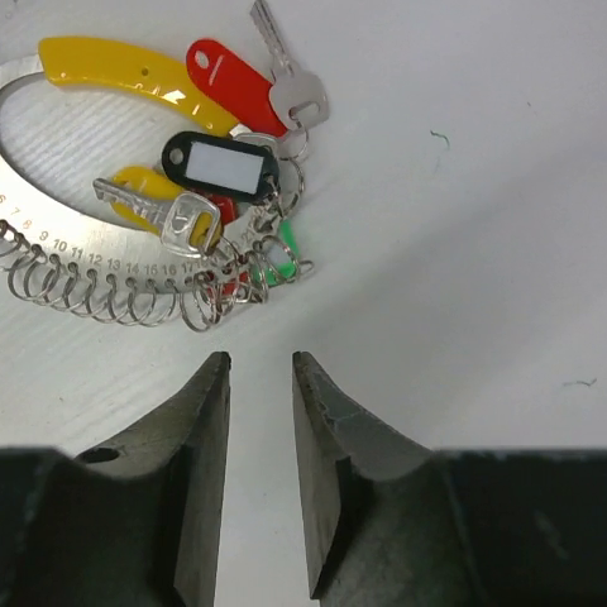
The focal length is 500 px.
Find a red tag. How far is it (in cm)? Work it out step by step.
Pixel: (221, 75)
Edges: (188, 49), (281, 121)
Apparent size = sqrt((281 - 188)**2 + (121 - 49)**2) = 118 px
Real size ~ 4.5 cm
Distance from the camera = focal length * real size / apparent size = 500 * 4.5 / 118 = 19.1 cm
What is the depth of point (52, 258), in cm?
20.4
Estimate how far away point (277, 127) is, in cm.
20.0
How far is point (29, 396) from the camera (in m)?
0.21
